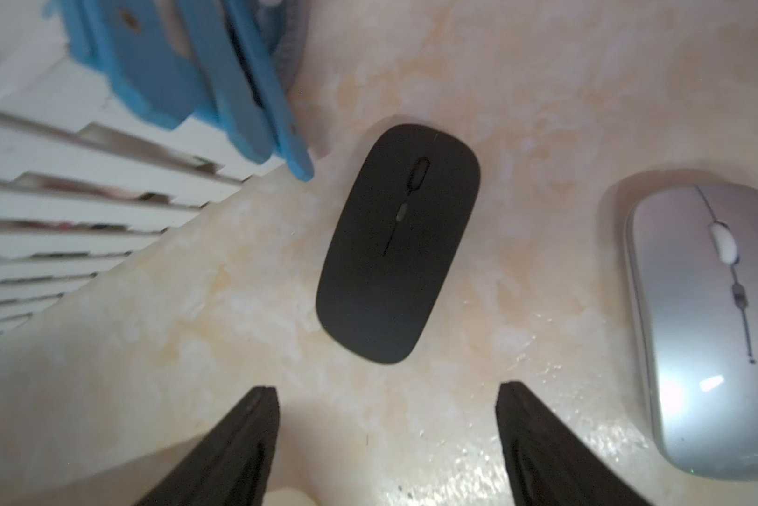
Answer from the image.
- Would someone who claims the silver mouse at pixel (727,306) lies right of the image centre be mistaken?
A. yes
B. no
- B.
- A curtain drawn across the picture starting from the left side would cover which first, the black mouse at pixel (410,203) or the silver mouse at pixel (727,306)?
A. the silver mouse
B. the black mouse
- B.
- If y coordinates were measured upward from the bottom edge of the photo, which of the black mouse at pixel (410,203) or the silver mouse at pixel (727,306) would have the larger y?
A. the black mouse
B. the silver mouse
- A.
